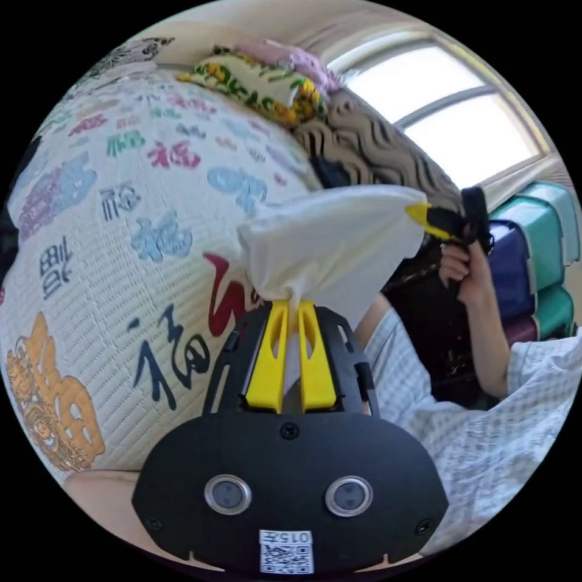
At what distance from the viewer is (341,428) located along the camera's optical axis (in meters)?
0.044

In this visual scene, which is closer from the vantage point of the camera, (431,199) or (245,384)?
(245,384)

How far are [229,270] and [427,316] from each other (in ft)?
2.176

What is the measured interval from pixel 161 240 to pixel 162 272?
0.166ft

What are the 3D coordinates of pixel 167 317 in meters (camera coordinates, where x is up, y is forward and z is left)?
(-0.030, 0.175, 0.149)

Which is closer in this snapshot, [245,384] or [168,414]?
[245,384]

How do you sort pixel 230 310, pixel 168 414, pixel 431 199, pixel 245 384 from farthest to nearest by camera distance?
1. pixel 431 199
2. pixel 230 310
3. pixel 168 414
4. pixel 245 384

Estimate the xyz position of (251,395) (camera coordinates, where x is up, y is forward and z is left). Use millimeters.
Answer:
(-42, 61, 16)

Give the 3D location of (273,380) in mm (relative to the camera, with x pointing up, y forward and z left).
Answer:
(-38, 68, 8)

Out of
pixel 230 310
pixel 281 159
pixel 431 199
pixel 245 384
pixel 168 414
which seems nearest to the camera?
pixel 245 384

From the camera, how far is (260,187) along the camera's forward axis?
1.262 feet

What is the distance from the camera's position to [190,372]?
17.0 centimetres

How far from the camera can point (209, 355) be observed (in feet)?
0.632

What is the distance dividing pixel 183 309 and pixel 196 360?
6.5 centimetres

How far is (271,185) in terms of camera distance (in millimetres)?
421

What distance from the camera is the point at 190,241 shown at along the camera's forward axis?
0.226 metres

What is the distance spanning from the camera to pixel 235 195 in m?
0.318

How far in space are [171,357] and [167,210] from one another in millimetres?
215

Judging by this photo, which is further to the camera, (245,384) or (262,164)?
(262,164)

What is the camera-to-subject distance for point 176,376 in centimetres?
15.7

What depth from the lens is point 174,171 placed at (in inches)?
9.20

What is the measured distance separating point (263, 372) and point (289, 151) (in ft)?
2.994
